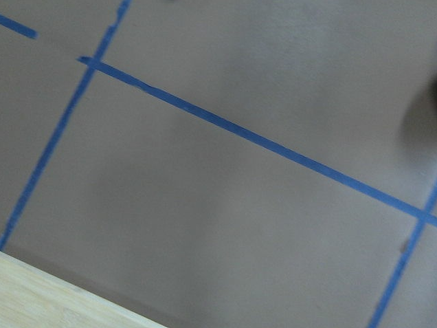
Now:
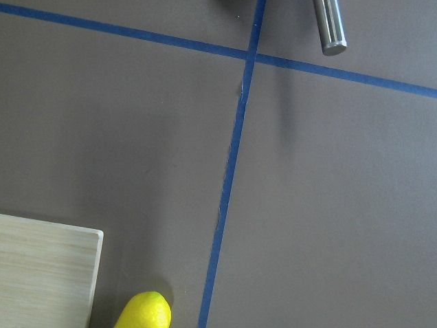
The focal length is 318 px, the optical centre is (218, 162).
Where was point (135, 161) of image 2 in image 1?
[281, 295]
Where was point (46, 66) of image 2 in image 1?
[219, 177]
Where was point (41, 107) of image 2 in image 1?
[204, 216]
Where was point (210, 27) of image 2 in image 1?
[391, 177]
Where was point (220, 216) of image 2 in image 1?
out of view
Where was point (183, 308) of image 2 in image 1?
out of view
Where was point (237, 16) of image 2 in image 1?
[421, 173]
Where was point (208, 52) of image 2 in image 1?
[383, 202]
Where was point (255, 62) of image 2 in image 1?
[429, 224]
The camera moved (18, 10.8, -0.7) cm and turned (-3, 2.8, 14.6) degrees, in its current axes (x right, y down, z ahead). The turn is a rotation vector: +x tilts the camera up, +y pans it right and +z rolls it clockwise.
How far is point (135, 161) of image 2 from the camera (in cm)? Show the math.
In image 1: (281, 295)
Lens distortion: small
Corrected for the turn = (281, 295) rotated by (3, -2.8, -14.6) degrees = (293, 257)
Shift in x = 293 - 135 = 158 px
Pixels from centre = 293 - 218 = 75 px
Depth = (focal length · move right - pixels from centre · move ahead) / shift = (318 · 18 - 75 · (-0.7)) / 158 = (5724 - (-52.5)) / 158 = 5776.5 / 158 = 36.6 cm
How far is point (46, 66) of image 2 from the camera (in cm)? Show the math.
In image 1: (219, 177)
Lens distortion: small
Corrected for the turn = (219, 177) rotated by (3, -2.8, -14.6) degrees = (205, 162)
Shift in x = 205 - 46 = 159 px
Pixels from centre = 205 - 218 = -13 px
Depth = (focal length · move right - pixels from centre · move ahead) / shift = (318 · 18 - (-13) · (-0.7)) / 159 = (5724 - 9.1) / 159 = 5714.9 / 159 = 35.9 cm
